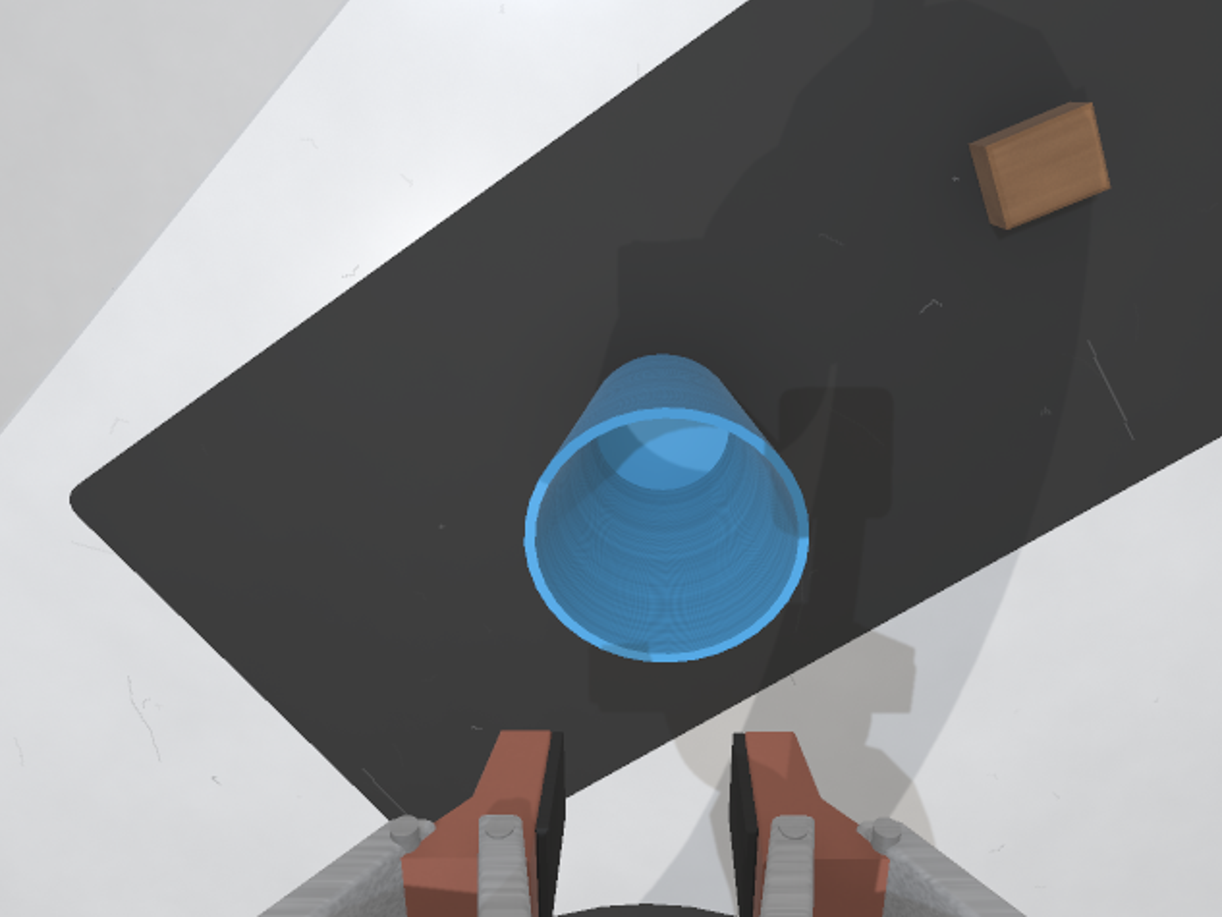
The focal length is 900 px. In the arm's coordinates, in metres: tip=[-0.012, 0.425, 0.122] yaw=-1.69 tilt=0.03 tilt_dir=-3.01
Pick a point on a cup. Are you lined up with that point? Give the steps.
Cup: pixel (666, 518)
Where the gripper would land: (648, 438)
Error right in the image: about 0.008 m
Error up in the image: about -0.024 m
Image right, in the arm's axes = (cos(yaw), sin(yaw)) = (cos(-1.69), sin(-1.69)) = (-0.119, -0.993)
Image up, in the arm's axes = (-sin(yaw), cos(yaw)) = (0.993, -0.119)
Move = error right * image right + error up * image up = 0.008 * (-0.119, -0.993) + (-0.024) * (0.993, -0.119) = (-0.025, -0.005) m
New position = tip + move = (-0.012, 0.425) + (-0.025, -0.005) = (-0.037, 0.420) m
Length of the move = sqrt((-0.025)^2 + (-0.005)^2) = 0.025 m
Lined up (within 0.02 m)? 0.025 >= 0.02, so no
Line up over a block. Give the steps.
Block: pixel (1041, 165)
Where the gripper would land: (648, 438)
Error right in the image: about 0.129 m
Error up in the image: about 0.103 m
Image right, in the arm's axes = (cos(yaw), sin(yaw)) = (cos(-1.69), sin(-1.69)) = (-0.119, -0.993)
Image up, in the arm's axes = (-sin(yaw), cos(yaw)) = (0.993, -0.119)
Move = error right * image right + error up * image up = 0.129 * (-0.119, -0.993) + 0.103 * (0.993, -0.119) = (0.087, -0.140) m
New position = tip + move = (-0.012, 0.425) + (0.087, -0.140) = (0.075, 0.285) m
Length of the move = sqrt(0.087^2 + (-0.140)^2) = 0.165 m
Lined up before the move (within 0.02 m)? 0.165 >= 0.02, so no
